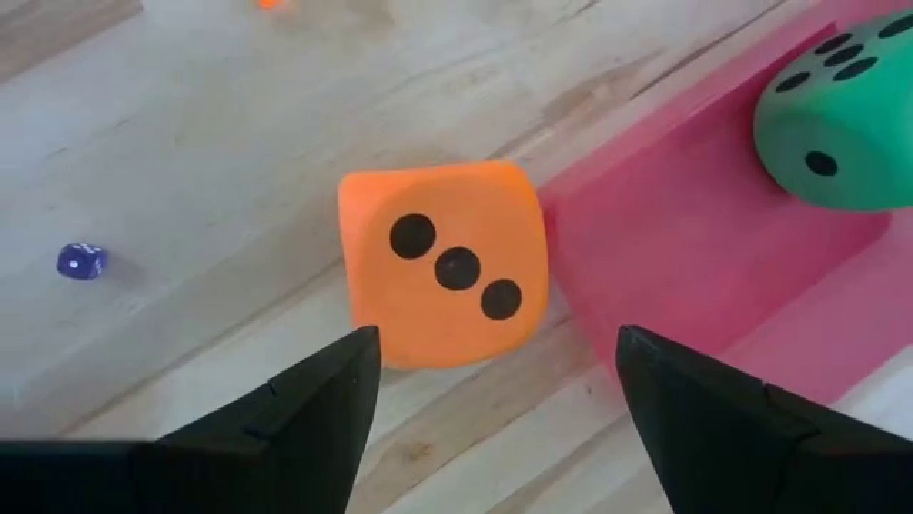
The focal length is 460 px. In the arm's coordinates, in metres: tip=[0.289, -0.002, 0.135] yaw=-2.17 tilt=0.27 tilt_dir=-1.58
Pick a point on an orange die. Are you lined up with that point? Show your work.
Orange die: at (442, 229)
Going straight down, the gripper lands at: (446, 276)
Error right in the image ≈ 0.000 m
Error up in the image ≈ 0.018 m
Image right, in the arm's axes = (cos(yaw), sin(yaw)) = (cos(-2.17), sin(-2.17)) = (-0.564, -0.826)
Image up, in the arm's axes = (-sin(yaw), cos(yaw)) = (0.826, -0.564)
Move = error right × image right + error up × image up = 0.000 × (-0.564, -0.826) + 0.018 × (0.826, -0.564) = (0.015, -0.010) m
Target = tip + move = (0.289, -0.002) + (0.015, -0.010) = (0.304, -0.012) m
Length of the move = √(0.015² + (-0.010)²) = 0.018 m
Lined up (within 0.02 m)? 0.018 < 0.02, so yes
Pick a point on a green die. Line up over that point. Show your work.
Green die: at (835, 107)
Going straight down, the gripper lands at: (446, 276)
Error right in the image ≈ 0.200 m
Error up in the image ≈ 0.069 m
Image right, in the arm's axes = (cos(yaw), sin(yaw)) = (cos(-2.17), sin(-2.17)) = (-0.564, -0.826)
Image up, in the arm's axes = (-sin(yaw), cos(yaw)) = (0.826, -0.564)
Move = error right × image right + error up × image up = 0.200 × (-0.564, -0.826) + 0.069 × (0.826, -0.564) = (-0.056, -0.204) m
Target = tip + move = (0.289, -0.002) + (-0.056, -0.204) = (0.233, -0.206) m
Length of the move = √((-0.056)² + (-0.204)²) = 0.212 m
Lined up to begin with (within 0.02 m)? 0.212 ≥ 0.02, so no
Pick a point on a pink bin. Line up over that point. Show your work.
Pink bin: at (765, 277)
Going straight down, the gripper lands at: (446, 276)
Error right in the image ≈ 0.236 m
Error up in the image ≈ -0.033 m
Image right, in the arm's axes = (cos(yaw), sin(yaw)) = (cos(-2.17), sin(-2.17)) = (-0.564, -0.826)
Image up, in the arm's axes = (-sin(yaw), cos(yaw)) = (0.826, -0.564)
Move = error right × image right + error up × image up = 0.236 × (-0.564, -0.826) + (-0.033) × (0.826, -0.564) = (-0.160, -0.176) m
Target = tip + move = (0.289, -0.002) + (-0.160, -0.176) = (0.129, -0.178) m
Length of the move = √((-0.160)² + (-0.176)²) = 0.238 m
Lined up to begin with (within 0.02 m)? 0.238 ≥ 0.02, so no
